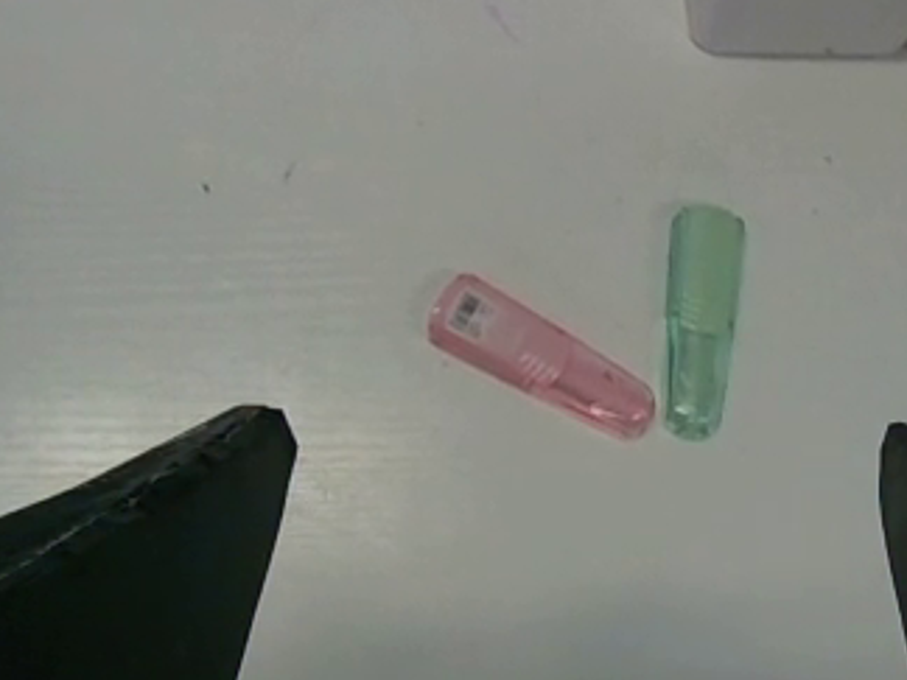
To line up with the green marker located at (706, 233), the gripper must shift right.
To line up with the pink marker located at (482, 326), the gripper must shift left.
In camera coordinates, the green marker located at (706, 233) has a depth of 40.4 cm.
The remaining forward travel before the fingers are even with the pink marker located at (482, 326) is 15.6 cm.
